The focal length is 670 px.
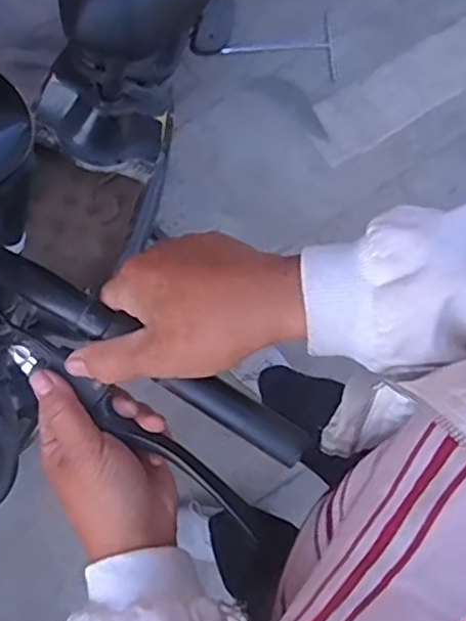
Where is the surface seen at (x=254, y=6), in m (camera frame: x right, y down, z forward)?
(0.045, -0.731, 1.612)

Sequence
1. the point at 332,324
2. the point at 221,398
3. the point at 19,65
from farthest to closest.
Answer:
the point at 19,65, the point at 221,398, the point at 332,324

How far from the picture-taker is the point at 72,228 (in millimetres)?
1278

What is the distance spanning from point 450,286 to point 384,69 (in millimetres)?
1503

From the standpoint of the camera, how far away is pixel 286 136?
1.551 m

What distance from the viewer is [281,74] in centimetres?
158.7

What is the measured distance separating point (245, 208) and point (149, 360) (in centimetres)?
129.3

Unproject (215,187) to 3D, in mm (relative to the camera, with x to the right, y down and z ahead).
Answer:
(-47, -289, 1570)

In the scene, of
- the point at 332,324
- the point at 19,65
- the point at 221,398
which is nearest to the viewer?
the point at 332,324

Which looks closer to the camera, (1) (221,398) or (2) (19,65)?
(1) (221,398)

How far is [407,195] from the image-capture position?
174.1cm

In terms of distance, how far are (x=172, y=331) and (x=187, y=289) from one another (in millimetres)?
23

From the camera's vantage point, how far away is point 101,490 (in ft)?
1.229

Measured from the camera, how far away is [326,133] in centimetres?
157.3

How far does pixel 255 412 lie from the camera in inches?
14.75

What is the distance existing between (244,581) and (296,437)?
99.8 cm

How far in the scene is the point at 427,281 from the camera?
1.013ft

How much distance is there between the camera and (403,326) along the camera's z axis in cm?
32.0

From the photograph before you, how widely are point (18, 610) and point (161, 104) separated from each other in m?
1.020

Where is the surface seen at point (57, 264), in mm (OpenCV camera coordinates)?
(-338, -89, 1240)

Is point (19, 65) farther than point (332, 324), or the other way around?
point (19, 65)

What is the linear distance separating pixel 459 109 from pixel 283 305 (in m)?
1.355

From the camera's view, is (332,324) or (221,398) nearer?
(332,324)
